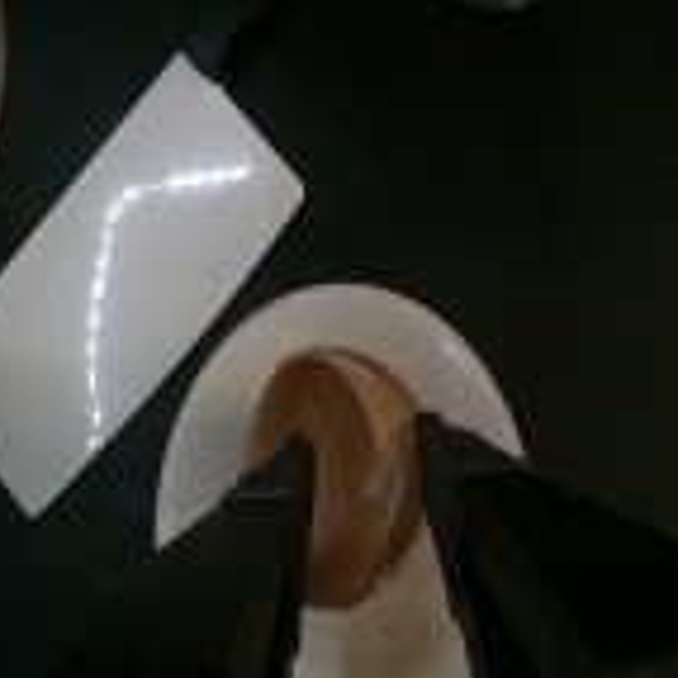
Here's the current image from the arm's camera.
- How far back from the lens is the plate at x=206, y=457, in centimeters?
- 22.1 cm
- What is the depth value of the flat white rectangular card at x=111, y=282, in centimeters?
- 24.0 cm
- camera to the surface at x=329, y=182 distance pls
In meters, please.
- 0.250 m
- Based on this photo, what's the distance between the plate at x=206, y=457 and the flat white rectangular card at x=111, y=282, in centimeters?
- 5.5 cm
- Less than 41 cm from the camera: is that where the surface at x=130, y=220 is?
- Yes
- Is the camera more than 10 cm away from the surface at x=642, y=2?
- Yes
